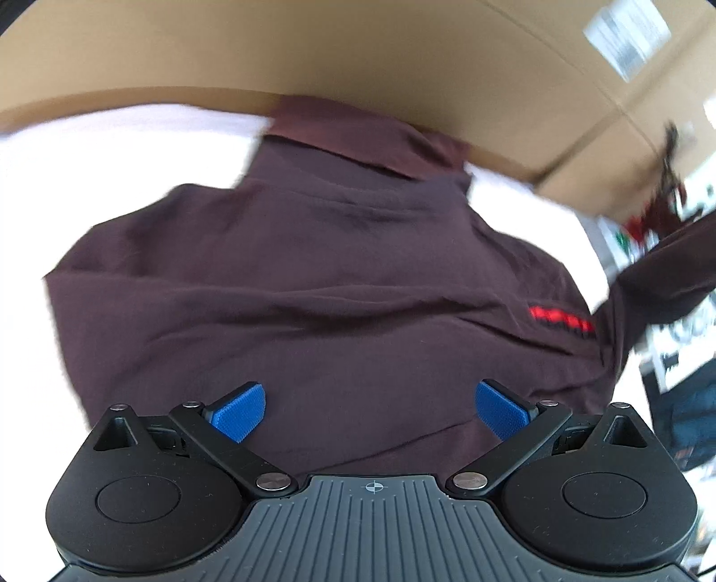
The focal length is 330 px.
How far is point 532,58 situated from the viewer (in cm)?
19.8

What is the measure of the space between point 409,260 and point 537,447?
6.62 inches

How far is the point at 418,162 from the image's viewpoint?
26.4cm

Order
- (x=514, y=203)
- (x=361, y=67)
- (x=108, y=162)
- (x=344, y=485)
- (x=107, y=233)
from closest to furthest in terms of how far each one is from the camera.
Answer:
(x=344, y=485)
(x=107, y=233)
(x=108, y=162)
(x=361, y=67)
(x=514, y=203)

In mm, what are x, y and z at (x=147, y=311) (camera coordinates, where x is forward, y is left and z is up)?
(134, 105, -1)

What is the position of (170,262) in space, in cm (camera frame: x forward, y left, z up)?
(16.2, 11.1, 2.6)

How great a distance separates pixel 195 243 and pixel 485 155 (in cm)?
30.0

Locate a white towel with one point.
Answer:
(90, 148)

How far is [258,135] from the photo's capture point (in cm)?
23.6

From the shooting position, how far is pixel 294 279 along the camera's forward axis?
0.186 metres

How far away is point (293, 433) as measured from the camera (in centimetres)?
15.0

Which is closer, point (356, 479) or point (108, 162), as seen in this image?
point (356, 479)

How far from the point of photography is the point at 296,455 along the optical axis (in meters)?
0.146

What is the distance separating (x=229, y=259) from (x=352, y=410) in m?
0.108

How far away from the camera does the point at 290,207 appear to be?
20.4cm

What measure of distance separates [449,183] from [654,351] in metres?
0.395

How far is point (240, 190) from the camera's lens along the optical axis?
19.1 centimetres

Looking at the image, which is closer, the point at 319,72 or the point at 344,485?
the point at 344,485
